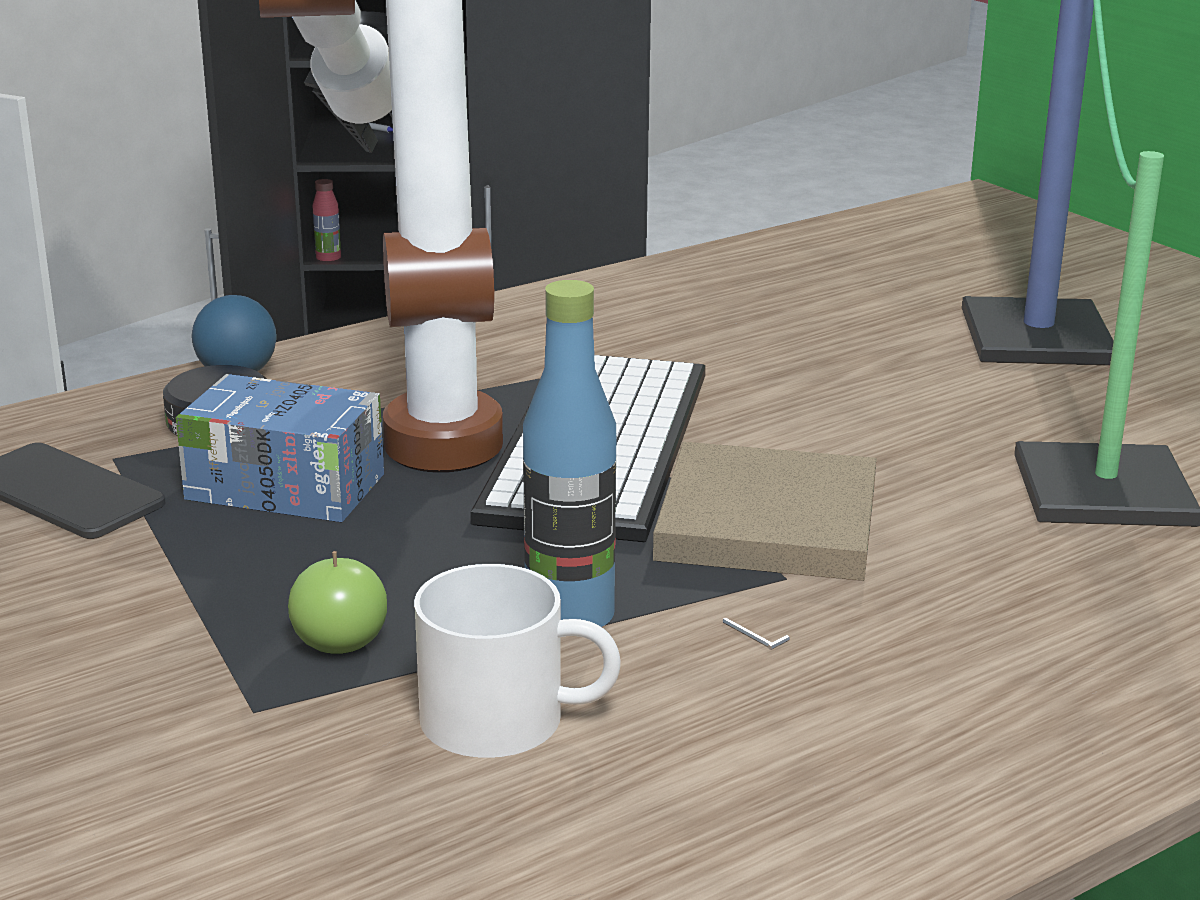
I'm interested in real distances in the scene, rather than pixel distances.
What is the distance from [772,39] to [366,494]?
4.149 meters

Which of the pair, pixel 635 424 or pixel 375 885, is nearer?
pixel 375 885

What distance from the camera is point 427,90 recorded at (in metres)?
1.327

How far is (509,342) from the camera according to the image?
64.98 inches

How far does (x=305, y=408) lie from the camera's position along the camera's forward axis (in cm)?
135.3

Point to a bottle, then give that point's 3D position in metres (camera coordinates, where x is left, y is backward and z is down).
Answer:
(571, 463), at (0.018, -1.148, 0.008)

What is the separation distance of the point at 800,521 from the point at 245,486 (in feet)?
1.337

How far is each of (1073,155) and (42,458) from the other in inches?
35.31

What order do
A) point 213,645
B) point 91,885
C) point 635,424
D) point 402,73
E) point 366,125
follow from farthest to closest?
1. point 366,125
2. point 635,424
3. point 402,73
4. point 213,645
5. point 91,885

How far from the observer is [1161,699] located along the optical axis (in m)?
1.140

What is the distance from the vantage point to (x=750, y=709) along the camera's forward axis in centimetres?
112.8

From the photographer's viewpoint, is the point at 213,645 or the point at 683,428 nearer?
the point at 213,645

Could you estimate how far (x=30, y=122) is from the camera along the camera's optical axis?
3.601m

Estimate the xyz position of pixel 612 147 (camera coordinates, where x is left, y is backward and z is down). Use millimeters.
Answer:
(-21, -3111, -514)

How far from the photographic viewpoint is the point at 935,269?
71.93 inches

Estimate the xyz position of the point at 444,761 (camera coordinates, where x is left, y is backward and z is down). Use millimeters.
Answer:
(92, -1077, 183)

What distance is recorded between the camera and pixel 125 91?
3740mm

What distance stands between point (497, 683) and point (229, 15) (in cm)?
197.5

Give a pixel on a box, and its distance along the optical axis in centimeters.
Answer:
[767, 511], 130.7 centimeters
